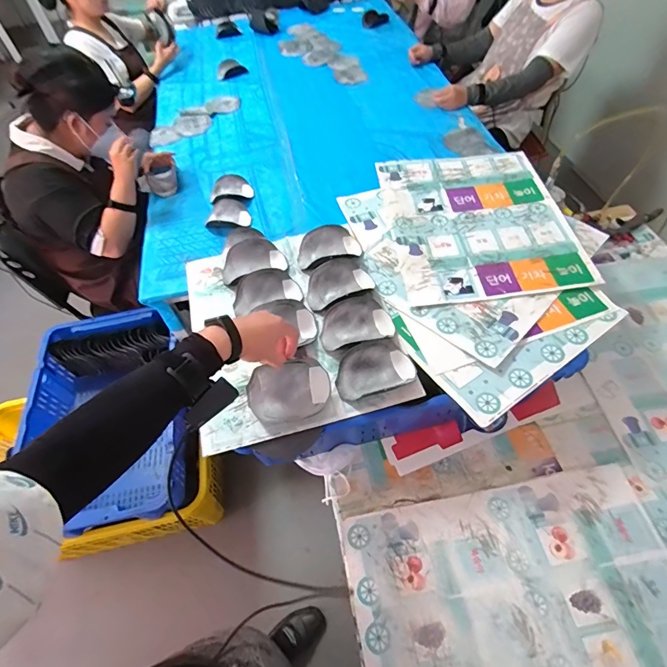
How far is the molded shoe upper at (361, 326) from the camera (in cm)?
78.7
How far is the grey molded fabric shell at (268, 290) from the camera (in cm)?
86.1
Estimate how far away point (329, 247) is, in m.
0.903
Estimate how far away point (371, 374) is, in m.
0.719
